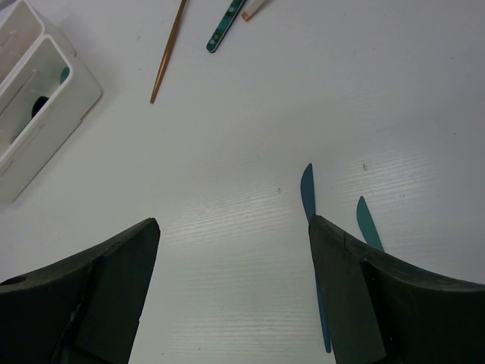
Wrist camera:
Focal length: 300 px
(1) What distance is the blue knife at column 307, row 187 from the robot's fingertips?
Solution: 19.1 centimeters in a straight line.
